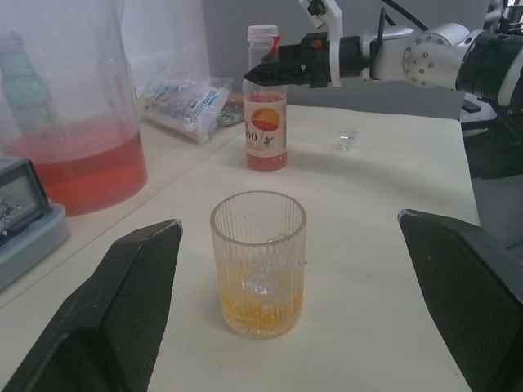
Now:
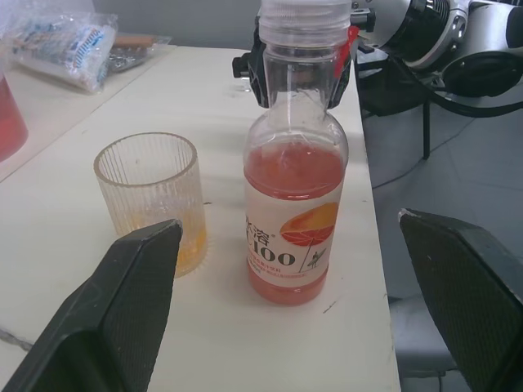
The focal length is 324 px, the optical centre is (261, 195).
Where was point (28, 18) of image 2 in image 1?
[160, 81]
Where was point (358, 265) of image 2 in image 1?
hidden
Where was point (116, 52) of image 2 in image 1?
[226, 109]
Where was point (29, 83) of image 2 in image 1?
[152, 134]
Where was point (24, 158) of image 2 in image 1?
[142, 199]
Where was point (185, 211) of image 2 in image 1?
[289, 274]
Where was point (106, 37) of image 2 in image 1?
[221, 97]
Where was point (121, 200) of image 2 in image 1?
[230, 255]
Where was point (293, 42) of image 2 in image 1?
moved
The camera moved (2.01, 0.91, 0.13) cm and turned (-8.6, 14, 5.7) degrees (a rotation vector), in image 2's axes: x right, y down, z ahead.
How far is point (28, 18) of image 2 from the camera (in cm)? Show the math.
Same point in image 1: (160, 81)
Lens distortion: small
Without the rotation = (160, 81) rotated by (8.6, -14, -5.7) degrees = (36, 21)
Disparity in x = 36 - 28 = 8 px, too small to triangulate
Depth by eye ≈ 56.8 cm
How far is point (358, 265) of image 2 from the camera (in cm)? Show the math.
Same point in image 1: hidden, so can't triangulate
Depth by eye ≈ 26.7 cm
